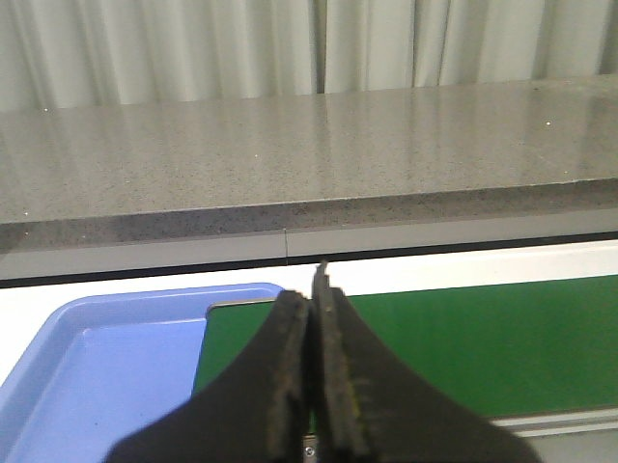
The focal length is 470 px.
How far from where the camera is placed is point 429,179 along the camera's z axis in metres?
0.638

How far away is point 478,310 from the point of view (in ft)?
1.403

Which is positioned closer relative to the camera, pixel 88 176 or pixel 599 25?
pixel 88 176

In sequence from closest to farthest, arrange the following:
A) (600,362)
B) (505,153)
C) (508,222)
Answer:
(600,362)
(508,222)
(505,153)

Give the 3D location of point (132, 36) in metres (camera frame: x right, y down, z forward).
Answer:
(-0.408, -0.402, 1.101)

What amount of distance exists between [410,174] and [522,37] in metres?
0.713

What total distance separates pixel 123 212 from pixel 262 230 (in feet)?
0.571

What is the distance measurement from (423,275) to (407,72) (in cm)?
70.2

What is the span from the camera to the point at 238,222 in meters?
0.606

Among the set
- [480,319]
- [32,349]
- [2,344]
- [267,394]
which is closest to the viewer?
[267,394]

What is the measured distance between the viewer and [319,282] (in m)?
0.125

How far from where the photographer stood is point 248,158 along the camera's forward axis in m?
0.760

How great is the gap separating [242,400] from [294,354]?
0.018 meters

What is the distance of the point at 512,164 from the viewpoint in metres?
0.667

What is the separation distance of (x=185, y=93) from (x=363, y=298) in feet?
2.796

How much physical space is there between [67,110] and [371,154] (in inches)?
31.90

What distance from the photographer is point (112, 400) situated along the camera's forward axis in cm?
44.4

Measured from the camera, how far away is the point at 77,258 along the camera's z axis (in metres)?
0.619

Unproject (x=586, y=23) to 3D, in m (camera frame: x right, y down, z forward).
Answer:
(0.664, -0.448, 1.144)

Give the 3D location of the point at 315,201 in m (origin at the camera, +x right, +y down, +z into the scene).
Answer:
(0.007, -0.011, 0.599)

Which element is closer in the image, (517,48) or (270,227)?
(270,227)

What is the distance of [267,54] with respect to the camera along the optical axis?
1.133 metres

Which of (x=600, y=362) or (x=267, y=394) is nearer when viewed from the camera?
(x=267, y=394)
